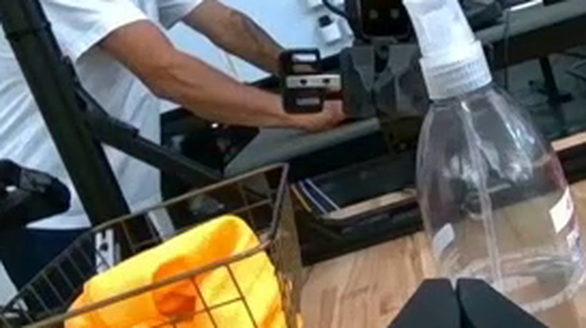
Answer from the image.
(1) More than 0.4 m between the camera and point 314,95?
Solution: yes
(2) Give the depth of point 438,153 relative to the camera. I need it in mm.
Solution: approx. 344 mm
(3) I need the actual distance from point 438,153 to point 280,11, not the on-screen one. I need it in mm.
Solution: approx. 3264 mm
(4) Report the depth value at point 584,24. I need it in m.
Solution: approx. 1.038 m
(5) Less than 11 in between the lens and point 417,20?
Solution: no
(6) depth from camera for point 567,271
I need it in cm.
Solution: approx. 33.0 cm
